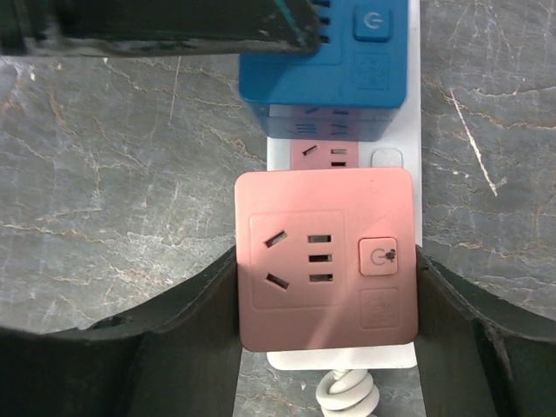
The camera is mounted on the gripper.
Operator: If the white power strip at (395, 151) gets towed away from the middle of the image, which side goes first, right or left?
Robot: right
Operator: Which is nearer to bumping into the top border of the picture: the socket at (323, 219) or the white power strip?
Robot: the white power strip
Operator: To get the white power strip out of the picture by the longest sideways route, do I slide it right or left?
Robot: left
